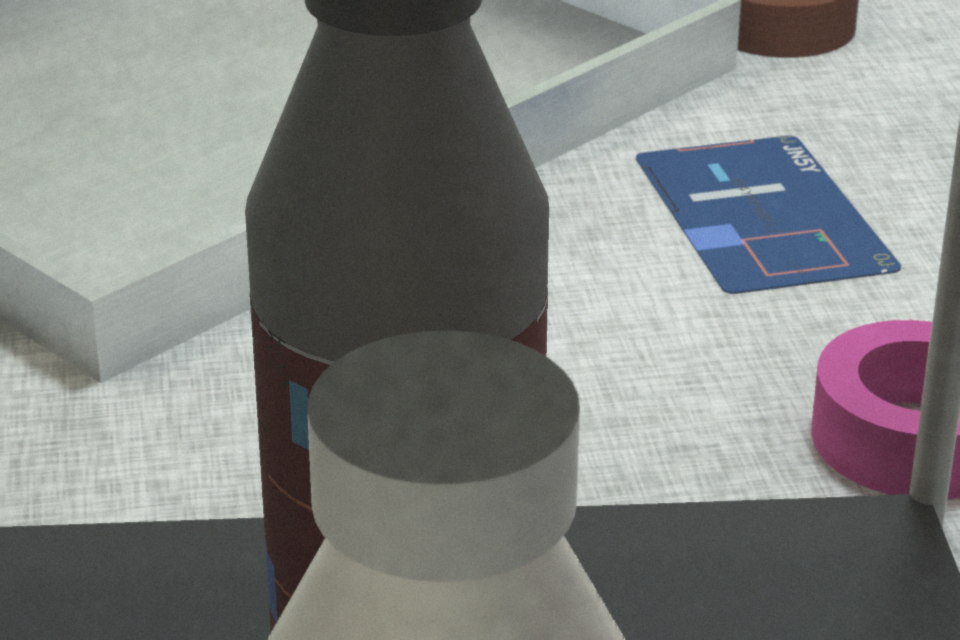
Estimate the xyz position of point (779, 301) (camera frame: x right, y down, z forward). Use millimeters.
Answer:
(83, -5, 610)

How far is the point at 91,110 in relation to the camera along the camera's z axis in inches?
27.64

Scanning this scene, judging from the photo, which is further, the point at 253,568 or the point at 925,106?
the point at 925,106

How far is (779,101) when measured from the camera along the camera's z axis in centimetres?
71.6

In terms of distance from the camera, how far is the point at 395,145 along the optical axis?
0.364m

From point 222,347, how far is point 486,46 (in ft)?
0.648

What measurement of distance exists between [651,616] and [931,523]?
75mm

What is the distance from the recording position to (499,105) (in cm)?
37.7

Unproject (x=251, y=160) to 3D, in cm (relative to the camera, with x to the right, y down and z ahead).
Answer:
(-7.0, -4.9, 67.4)

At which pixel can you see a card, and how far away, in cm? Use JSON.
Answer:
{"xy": [765, 215], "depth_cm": 65.0}

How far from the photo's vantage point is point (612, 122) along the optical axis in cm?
69.7

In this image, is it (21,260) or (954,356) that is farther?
(21,260)

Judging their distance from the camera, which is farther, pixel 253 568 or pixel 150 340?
pixel 150 340

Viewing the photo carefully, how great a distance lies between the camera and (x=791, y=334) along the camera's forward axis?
1.955 feet

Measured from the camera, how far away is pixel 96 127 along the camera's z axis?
0.692m

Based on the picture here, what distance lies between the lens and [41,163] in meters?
0.672

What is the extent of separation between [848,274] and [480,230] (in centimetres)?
27.1
